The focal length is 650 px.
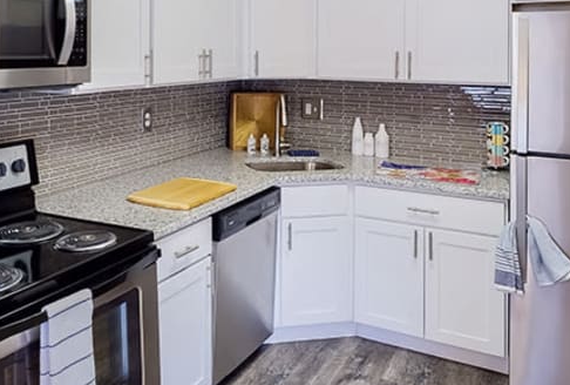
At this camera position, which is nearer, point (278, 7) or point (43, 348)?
point (43, 348)

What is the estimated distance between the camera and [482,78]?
3.31 metres

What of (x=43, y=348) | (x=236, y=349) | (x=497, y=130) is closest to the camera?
(x=43, y=348)

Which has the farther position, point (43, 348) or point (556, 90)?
point (556, 90)

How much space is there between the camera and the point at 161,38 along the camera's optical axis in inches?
111

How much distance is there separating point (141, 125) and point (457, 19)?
1.66m

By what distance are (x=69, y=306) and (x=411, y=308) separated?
2024 mm

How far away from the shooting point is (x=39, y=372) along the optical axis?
1.64 metres

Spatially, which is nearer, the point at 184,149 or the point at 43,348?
the point at 43,348

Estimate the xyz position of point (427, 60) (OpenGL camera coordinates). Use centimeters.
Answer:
(72, 68, -343)

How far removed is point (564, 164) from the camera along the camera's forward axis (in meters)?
2.64

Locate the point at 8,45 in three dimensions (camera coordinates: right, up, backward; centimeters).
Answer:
(-82, 44, -188)

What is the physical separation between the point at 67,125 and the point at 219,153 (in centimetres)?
126

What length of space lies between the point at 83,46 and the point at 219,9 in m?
1.30

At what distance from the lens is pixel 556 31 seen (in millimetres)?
2582

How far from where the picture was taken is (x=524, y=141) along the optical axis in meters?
2.69

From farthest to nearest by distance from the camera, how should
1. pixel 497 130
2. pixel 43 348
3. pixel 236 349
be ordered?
pixel 497 130 > pixel 236 349 > pixel 43 348

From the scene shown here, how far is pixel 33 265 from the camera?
178 cm

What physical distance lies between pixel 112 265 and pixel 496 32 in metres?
2.27

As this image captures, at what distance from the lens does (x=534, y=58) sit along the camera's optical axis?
2.63 metres

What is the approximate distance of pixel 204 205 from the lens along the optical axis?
2569 mm

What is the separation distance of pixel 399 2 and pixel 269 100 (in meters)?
0.96

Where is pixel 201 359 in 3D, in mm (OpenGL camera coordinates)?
(-345, -680, -2647)
